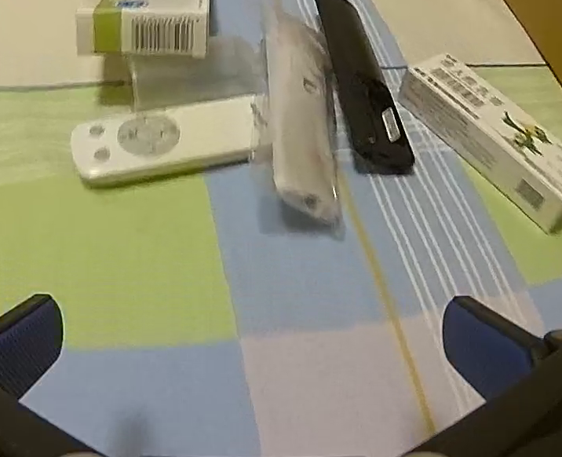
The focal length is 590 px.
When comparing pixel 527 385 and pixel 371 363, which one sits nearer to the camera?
pixel 527 385

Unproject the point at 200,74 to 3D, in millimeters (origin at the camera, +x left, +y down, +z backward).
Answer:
(44, -83, -307)

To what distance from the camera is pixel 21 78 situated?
1.054 ft

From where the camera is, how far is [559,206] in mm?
281

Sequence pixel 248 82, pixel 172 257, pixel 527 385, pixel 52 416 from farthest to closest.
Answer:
1. pixel 248 82
2. pixel 172 257
3. pixel 52 416
4. pixel 527 385

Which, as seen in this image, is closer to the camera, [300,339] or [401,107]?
[300,339]

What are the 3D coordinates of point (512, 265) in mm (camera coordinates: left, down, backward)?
(-117, 21, -281)

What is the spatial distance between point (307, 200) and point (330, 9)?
165 millimetres

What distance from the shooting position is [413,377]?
0.787ft

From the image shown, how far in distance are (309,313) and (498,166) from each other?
0.138 metres

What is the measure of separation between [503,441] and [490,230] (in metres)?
0.241

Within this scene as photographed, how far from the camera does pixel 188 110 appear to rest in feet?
0.993

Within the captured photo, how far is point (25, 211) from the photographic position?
0.266 m

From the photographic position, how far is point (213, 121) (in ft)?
0.984

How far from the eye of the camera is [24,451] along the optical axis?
65 mm

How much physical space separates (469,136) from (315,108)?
89 mm

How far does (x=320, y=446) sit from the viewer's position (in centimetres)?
21.8
